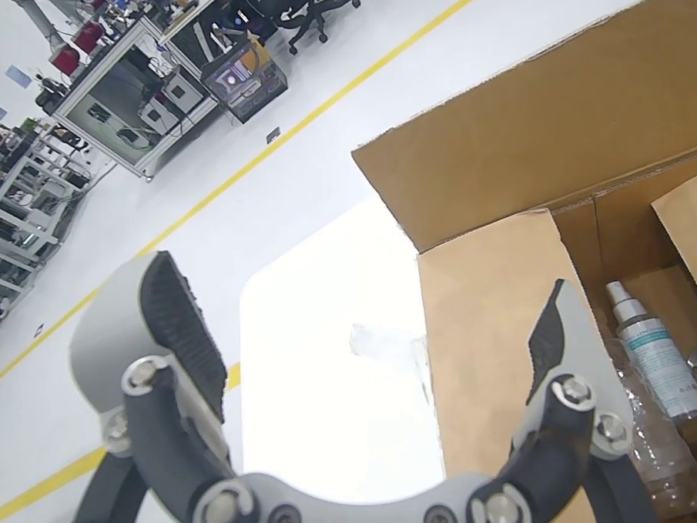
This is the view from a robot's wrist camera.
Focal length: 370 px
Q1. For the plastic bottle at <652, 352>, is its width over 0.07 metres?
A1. no

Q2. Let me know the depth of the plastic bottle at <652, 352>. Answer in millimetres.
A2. about 322 millimetres

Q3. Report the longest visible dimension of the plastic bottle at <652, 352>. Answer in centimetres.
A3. about 13.9 centimetres

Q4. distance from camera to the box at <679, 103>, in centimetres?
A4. about 25.3 centimetres

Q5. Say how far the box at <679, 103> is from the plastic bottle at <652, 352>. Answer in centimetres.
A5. about 21.0 centimetres

